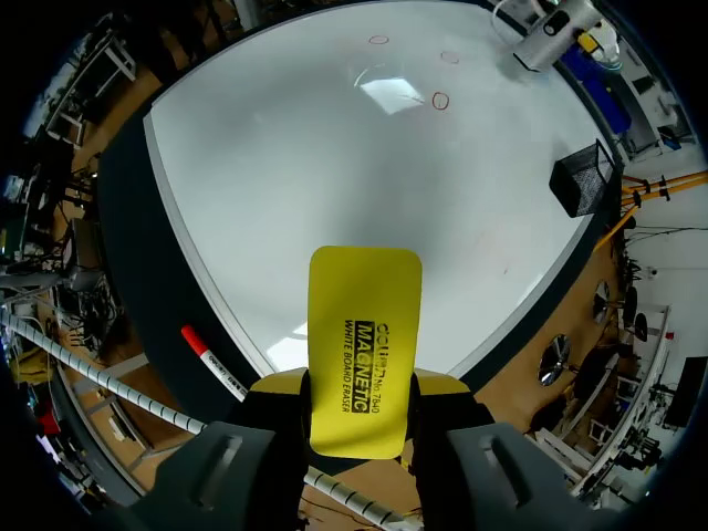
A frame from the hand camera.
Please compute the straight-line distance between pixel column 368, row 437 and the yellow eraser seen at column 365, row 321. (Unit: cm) approx 5.6 cm
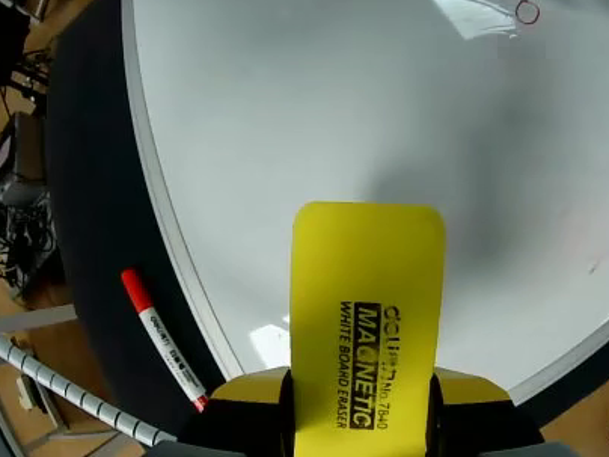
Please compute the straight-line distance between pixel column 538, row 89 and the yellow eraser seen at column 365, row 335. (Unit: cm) approx 22.6 cm
